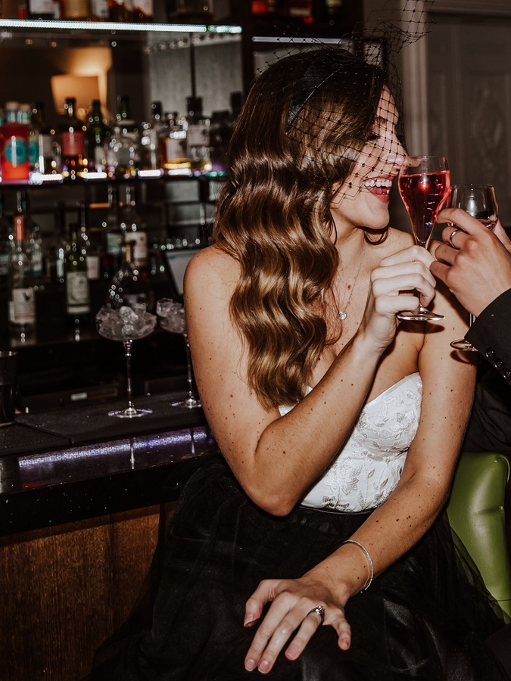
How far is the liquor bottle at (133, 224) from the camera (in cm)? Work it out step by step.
Edges: (124, 189), (147, 275)
Actual size ≈ 35.9 cm
Size in the image = √((147 − 124)² + (275 − 189)²) = 89 px
Focal length ≈ 1040 px
Depth = focal length × actual size / size in the image = 1040 × 35.9 / 89 = 419.5 cm
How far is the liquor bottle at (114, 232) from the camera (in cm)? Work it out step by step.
Edges: (113, 183), (112, 276)
Actual size ≈ 37.3 cm
Size in the image = √((113 − 112)² + (276 − 183)²) = 93 px
Depth = focal length × actual size / size in the image = 1040 × 37.3 / 93 = 417.1 cm
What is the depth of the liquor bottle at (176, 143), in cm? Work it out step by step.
Edges: (171, 112), (177, 175)
Actual size ≈ 25.4 cm
Size in the image = √((177 − 171)² + (175 − 112)²) = 63 px
Depth = focal length × actual size / size in the image = 1040 × 25.4 / 63 = 419.3 cm
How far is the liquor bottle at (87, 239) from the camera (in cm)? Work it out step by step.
Edges: (79, 208), (100, 279)
Actual size ≈ 28.7 cm
Size in the image = √((100 − 79)² + (279 − 208)²) = 74 px
Depth = focal length × actual size / size in the image = 1040 × 28.7 / 74 = 403.4 cm
